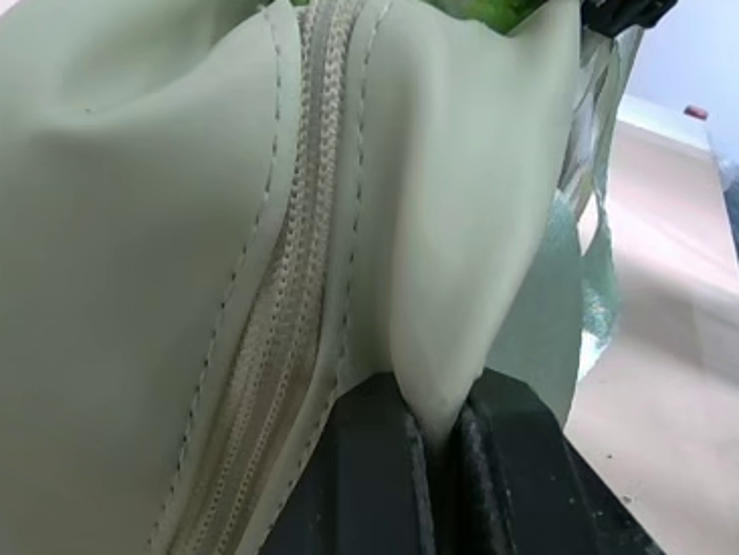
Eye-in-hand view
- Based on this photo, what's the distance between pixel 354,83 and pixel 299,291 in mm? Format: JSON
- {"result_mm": 25}
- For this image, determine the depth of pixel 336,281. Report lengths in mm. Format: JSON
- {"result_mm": 92}
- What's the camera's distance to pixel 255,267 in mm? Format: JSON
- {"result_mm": 93}
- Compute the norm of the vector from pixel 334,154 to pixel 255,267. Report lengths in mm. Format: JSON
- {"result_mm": 16}
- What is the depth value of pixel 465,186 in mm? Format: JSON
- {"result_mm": 91}
